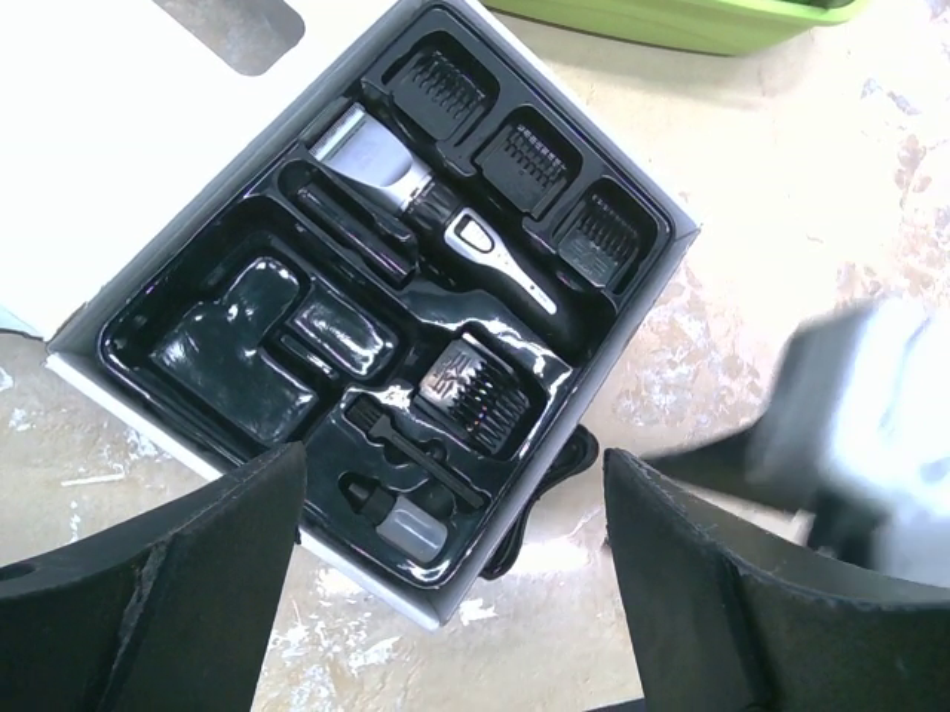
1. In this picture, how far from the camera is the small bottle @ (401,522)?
Around 277 mm.
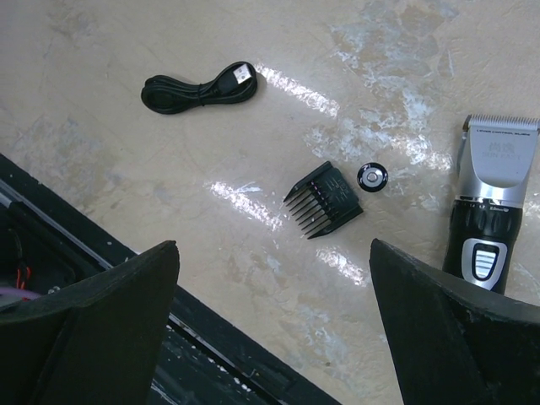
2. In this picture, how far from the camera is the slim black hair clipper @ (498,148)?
Around 209 mm.
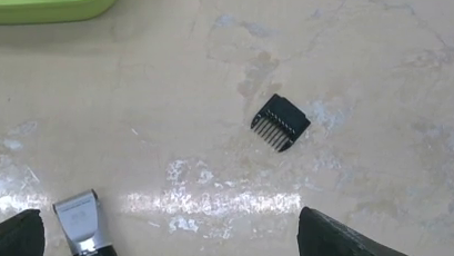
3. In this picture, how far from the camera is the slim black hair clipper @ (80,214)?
Around 418 mm.
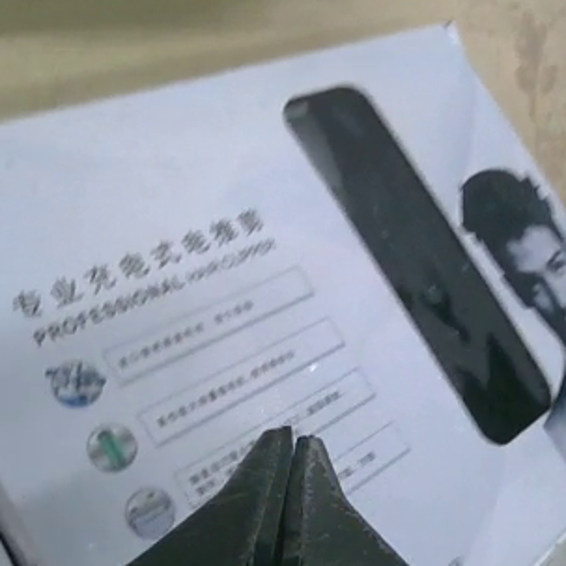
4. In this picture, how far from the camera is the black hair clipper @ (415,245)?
Around 282 mm.
